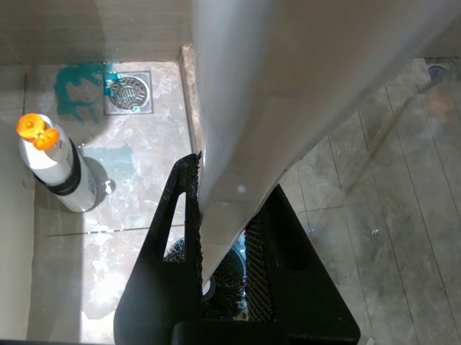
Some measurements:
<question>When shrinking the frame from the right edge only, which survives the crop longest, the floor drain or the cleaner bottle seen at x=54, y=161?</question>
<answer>The cleaner bottle.</answer>
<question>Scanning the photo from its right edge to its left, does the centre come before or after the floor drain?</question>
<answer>Before.</answer>
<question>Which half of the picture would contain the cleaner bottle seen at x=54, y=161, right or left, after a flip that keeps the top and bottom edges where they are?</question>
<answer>Right.</answer>
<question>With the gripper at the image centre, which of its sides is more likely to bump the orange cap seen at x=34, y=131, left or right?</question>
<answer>Left.</answer>
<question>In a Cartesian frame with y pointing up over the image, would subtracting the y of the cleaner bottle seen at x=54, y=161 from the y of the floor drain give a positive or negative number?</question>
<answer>Positive.</answer>
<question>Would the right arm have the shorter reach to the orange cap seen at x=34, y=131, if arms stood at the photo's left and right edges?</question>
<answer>No.</answer>
